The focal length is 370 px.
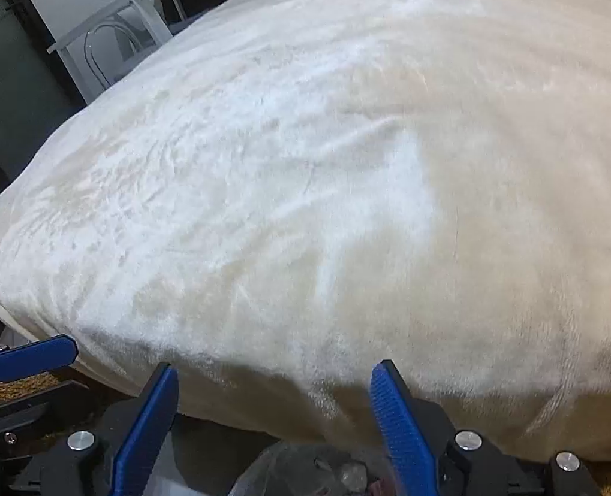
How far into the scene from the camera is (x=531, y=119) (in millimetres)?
212

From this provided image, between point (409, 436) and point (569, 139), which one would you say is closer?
point (409, 436)

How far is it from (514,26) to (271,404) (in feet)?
1.526

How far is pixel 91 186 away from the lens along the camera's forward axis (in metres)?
0.351

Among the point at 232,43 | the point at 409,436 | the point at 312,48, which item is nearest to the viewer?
the point at 409,436

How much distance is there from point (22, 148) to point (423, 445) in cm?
170.6

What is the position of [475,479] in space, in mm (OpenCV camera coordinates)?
(37, 47, 60)

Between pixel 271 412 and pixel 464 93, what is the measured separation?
0.267m

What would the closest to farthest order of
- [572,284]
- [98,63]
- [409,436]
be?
1. [409,436]
2. [572,284]
3. [98,63]

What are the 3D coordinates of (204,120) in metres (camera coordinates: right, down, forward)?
(-0.101, -0.133, 0.353)

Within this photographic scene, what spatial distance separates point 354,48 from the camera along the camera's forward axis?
0.349 m

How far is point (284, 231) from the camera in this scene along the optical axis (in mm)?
216

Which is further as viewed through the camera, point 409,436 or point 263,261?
point 263,261

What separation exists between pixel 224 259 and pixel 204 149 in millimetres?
139

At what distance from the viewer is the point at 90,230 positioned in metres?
0.295

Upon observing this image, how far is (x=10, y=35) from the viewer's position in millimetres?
1007

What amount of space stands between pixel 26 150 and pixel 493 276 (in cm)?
169.5

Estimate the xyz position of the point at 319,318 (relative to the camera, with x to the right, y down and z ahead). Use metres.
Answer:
(0.007, 0.034, 0.176)

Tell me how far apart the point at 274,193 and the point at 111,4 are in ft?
4.169

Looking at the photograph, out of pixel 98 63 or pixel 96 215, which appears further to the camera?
pixel 98 63

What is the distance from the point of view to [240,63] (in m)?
0.413

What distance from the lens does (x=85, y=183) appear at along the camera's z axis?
0.359 m

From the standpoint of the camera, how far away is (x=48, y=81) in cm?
124.0
